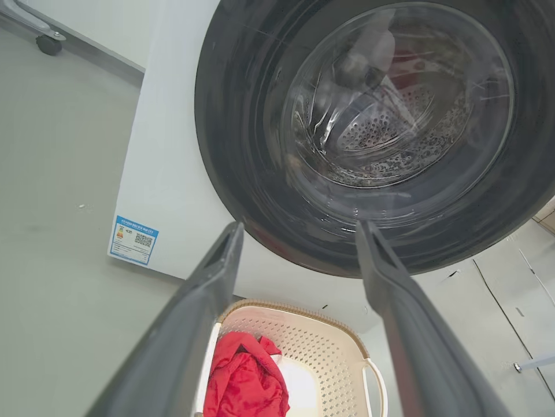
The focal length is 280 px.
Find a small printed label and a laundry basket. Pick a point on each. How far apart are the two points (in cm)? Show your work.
Small printed label: pixel (133, 239), depth ≈ 49.0 cm
Laundry basket: pixel (318, 343), depth ≈ 55.8 cm
Offset in the image plane ≈ 39.2 cm
Depth offset = 55.8 − 49.0 = 6.8 cm
Total distance = √(offset in the image plane² + depth offset²) = √(39.2² + 6.8²) = 39.8 cm
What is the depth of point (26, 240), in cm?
48.4
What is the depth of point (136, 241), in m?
0.494
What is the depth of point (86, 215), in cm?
57.8
